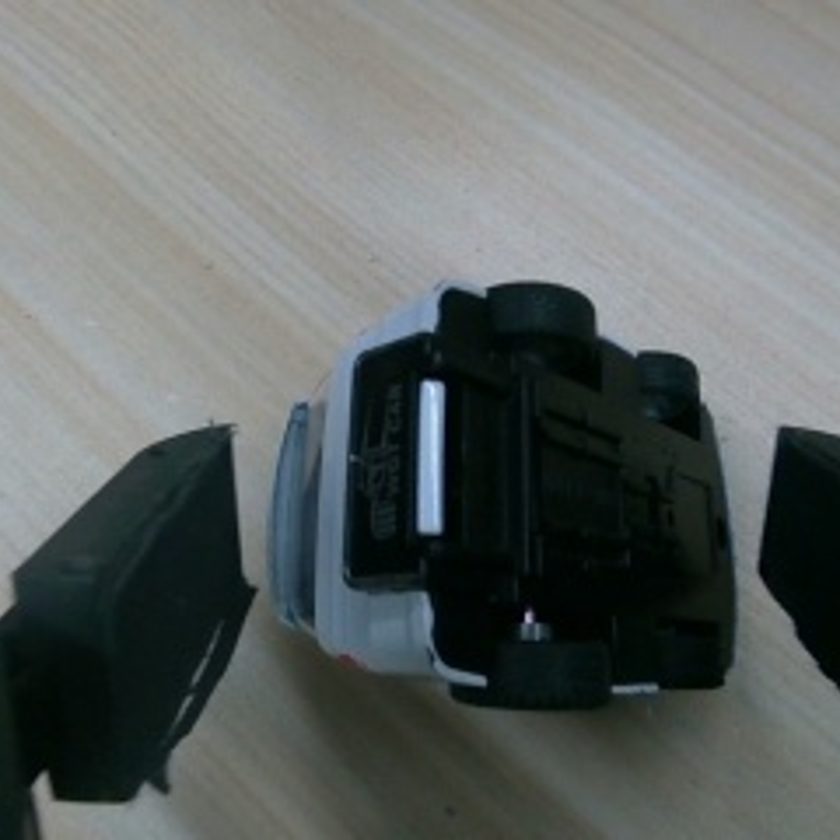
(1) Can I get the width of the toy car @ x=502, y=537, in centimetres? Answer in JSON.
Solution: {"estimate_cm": 5.3}
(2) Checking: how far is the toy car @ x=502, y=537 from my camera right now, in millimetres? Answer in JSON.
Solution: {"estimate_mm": 76}
